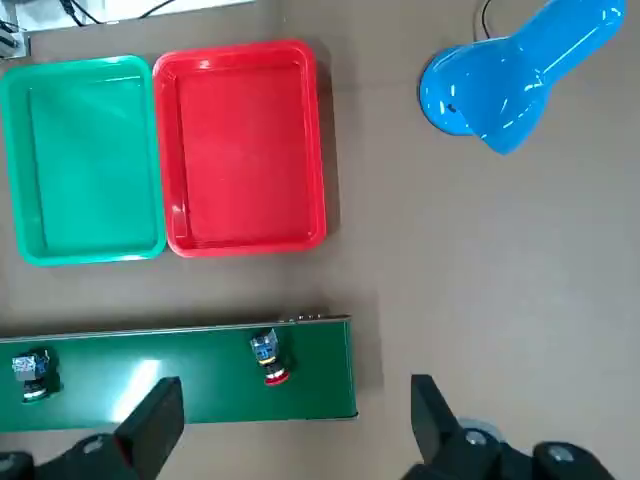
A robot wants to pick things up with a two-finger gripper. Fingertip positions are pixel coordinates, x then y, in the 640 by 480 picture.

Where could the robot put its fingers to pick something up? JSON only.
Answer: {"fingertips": [[248, 361], [294, 348]]}

